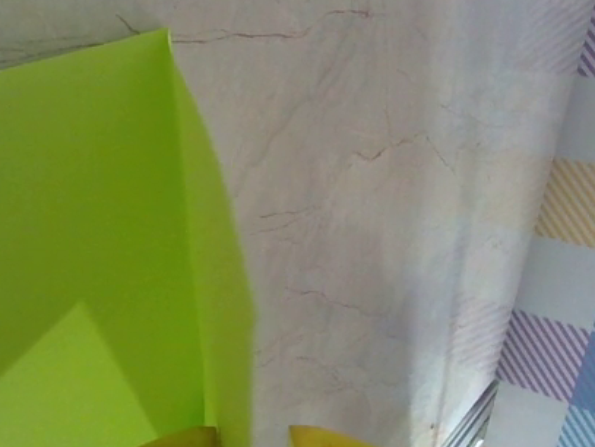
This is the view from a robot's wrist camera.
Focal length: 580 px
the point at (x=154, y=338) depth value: 13.1 centimeters
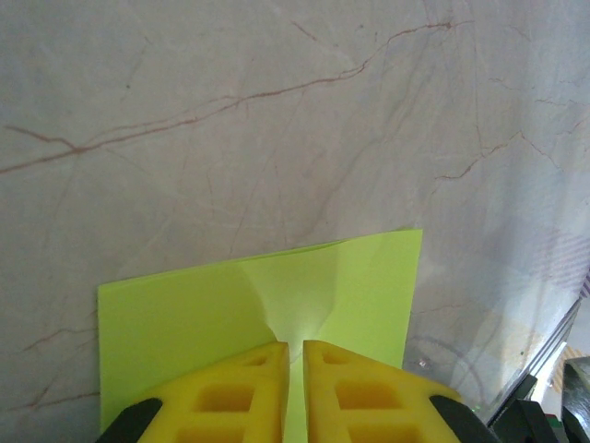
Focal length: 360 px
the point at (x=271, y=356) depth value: 7.9 centimeters
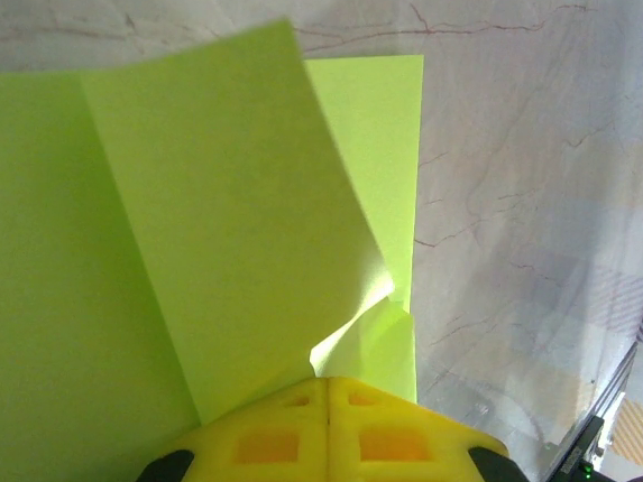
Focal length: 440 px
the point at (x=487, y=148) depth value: 12.1 centimeters
